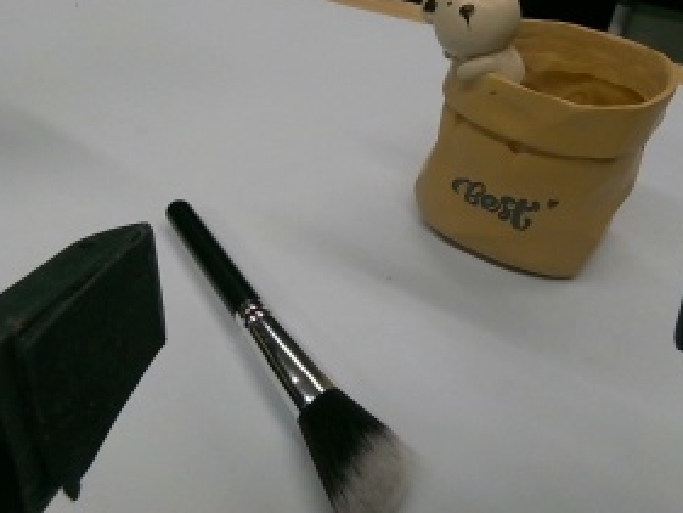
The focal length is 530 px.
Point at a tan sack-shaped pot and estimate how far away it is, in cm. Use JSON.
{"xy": [535, 159], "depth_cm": 17.5}
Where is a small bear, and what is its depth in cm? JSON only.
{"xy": [477, 13], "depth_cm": 16.3}
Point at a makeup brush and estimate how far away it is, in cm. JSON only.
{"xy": [263, 336], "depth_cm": 17.3}
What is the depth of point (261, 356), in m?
0.17
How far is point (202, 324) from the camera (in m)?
0.19
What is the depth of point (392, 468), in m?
0.14
